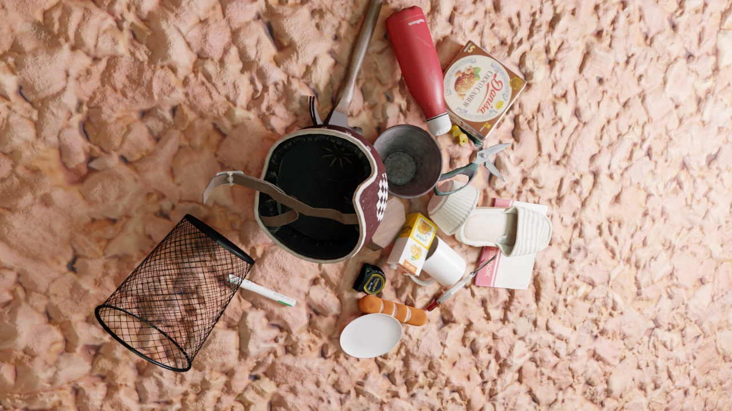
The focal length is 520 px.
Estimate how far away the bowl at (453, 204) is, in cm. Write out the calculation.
Edge pixels: (470, 185), (439, 228)
Physical span parallel to the image plane: about 11.1 cm
Span in the image = sqrt((470 - 439)^2 + (228 - 185)^2) = 53 px
Distance from the camera = focal length * physical span / span in the image = 520 * 11.1 / 53 = 108.9 cm
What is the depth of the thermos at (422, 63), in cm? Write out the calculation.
Edge pixels: (401, 9), (443, 134)
Physical span parallel to the image plane: about 24.8 cm
Span in the image = sqrt((443 - 401)^2 + (134 - 9)^2) = 132 px
Distance from the camera = focal length * physical span / span in the image = 520 * 24.8 / 132 = 97.7 cm
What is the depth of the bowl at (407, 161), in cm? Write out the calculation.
Edge pixels: (407, 124), (407, 199)
Physical span parallel to the image plane: about 14.6 cm
Span in the image = 199 - 124 = 75 px
Distance from the camera = focal length * physical span / span in the image = 520 * 14.6 / 75 = 101.2 cm
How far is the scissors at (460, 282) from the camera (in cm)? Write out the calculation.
Edge pixels: (426, 310), (496, 257)
Physical span parallel to the image plane: about 19.1 cm
Span in the image = sqrt((496 - 426)^2 + (310 - 257)^2) = 88 px
Distance from the camera = focal length * physical span / span in the image = 520 * 19.1 / 88 = 112.9 cm
